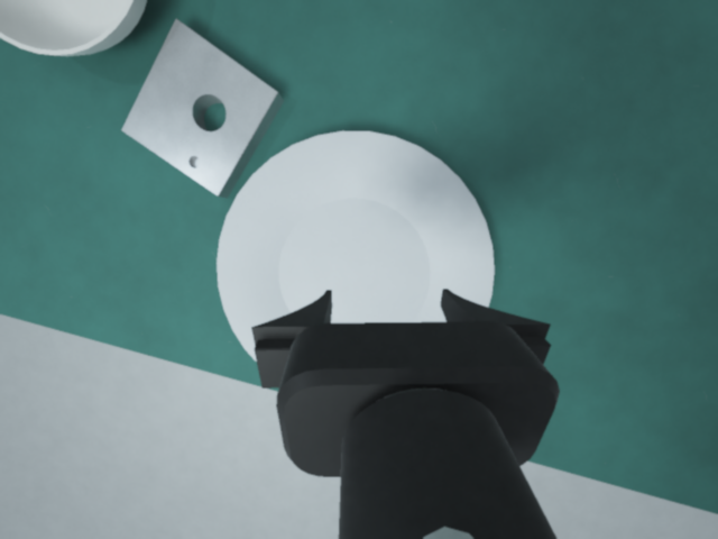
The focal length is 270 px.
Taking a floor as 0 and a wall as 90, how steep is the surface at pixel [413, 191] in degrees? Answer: 12
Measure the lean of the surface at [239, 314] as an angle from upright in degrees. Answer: 80
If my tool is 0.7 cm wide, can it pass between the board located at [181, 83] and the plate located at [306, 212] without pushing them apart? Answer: Yes.
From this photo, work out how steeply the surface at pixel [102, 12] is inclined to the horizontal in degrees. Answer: 0
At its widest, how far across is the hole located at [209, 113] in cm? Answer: 2.8
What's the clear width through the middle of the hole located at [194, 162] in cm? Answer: 1.0
